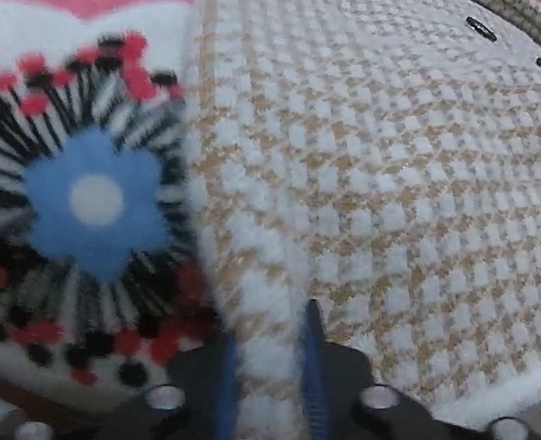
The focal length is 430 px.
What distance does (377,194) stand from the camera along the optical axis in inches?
5.47

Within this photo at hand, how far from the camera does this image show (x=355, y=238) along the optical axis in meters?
0.132

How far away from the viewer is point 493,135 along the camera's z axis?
0.171 metres

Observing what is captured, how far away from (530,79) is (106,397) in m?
0.256

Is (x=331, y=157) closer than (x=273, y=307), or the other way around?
(x=273, y=307)

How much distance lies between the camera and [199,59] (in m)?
0.145

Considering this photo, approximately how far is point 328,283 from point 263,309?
0.023 metres

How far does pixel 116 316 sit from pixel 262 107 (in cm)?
8.3

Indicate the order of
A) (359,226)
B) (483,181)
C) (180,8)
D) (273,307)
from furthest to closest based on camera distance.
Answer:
(180,8) > (483,181) > (359,226) > (273,307)

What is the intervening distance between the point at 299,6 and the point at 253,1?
2.9cm

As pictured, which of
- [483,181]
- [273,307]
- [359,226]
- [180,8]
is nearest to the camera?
[273,307]

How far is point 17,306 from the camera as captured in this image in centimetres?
12.4

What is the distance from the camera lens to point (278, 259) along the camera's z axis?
11.7 cm

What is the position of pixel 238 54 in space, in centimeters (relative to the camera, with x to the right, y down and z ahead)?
(-1.2, -6.0, 14.8)

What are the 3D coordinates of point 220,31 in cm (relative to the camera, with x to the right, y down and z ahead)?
(-2.0, -7.4, 15.6)

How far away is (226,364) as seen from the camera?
0.095 meters

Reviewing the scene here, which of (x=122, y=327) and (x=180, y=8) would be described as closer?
(x=122, y=327)

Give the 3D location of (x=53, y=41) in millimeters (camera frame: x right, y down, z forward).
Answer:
(-85, -69, 142)

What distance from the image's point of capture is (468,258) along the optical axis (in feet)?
0.460

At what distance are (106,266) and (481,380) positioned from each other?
0.425ft

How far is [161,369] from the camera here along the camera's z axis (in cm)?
13.7

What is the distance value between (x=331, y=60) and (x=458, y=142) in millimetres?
63
